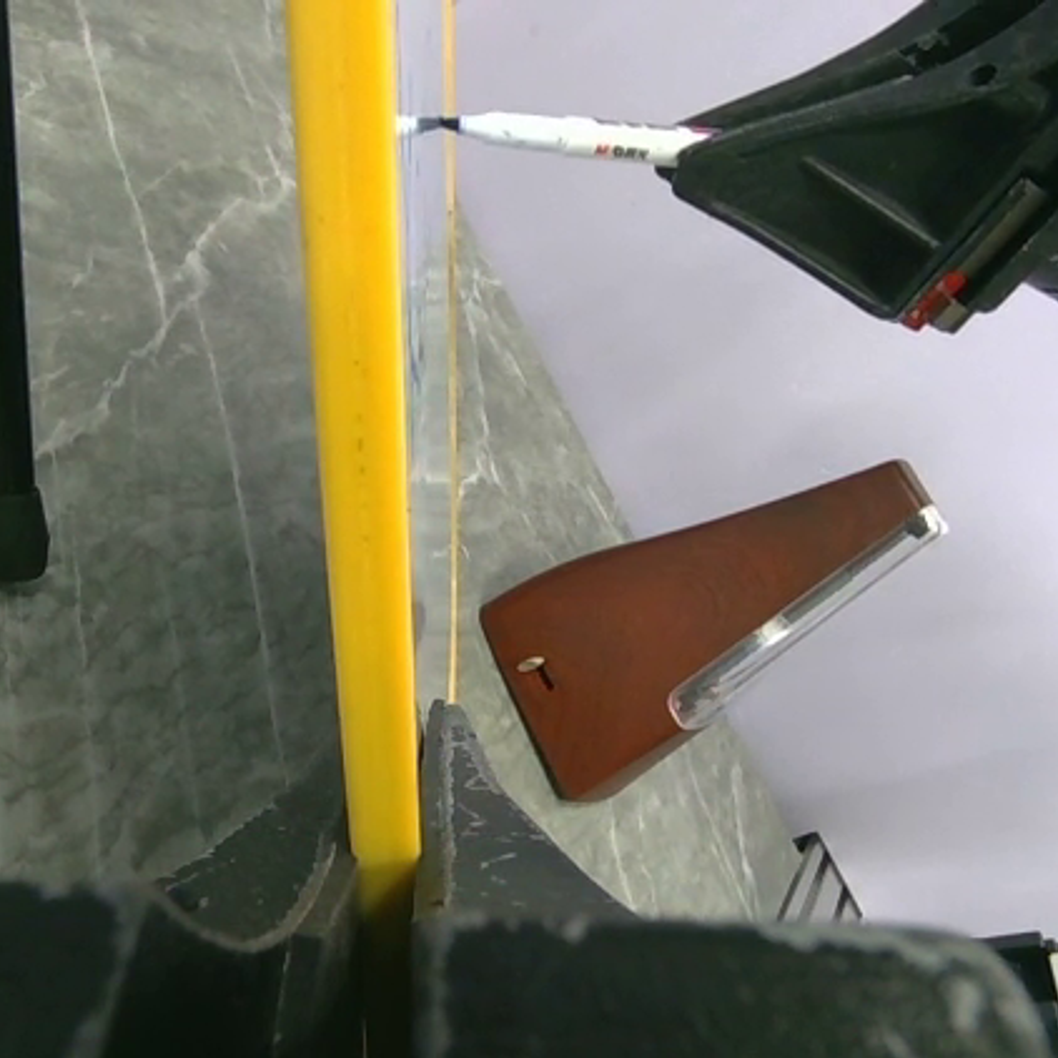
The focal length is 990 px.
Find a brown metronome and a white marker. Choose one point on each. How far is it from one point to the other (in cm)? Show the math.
Brown metronome: pixel (625, 645), depth ≈ 44.5 cm
White marker: pixel (560, 136), depth ≈ 26.1 cm
Gap in the image plane ≈ 15.1 cm
Depth gap = 44.5 - 26.1 = 18.4 cm
Distance = sqrt(gap in the image plane^2 + depth gap^2) = sqrt(15.1^2 + 18.4^2) = 23.8 cm
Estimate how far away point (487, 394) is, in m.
0.628
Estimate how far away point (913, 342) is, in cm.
66.0
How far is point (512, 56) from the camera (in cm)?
75.7
